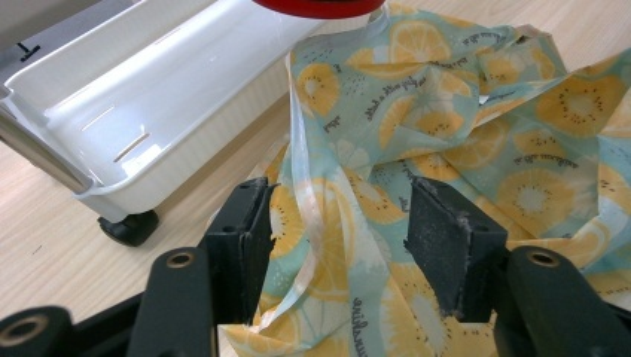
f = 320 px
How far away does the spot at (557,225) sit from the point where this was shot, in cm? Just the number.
20.8

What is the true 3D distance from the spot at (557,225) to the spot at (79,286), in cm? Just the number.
34.2

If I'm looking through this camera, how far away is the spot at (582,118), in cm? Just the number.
21.1

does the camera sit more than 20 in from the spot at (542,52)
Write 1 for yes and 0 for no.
0

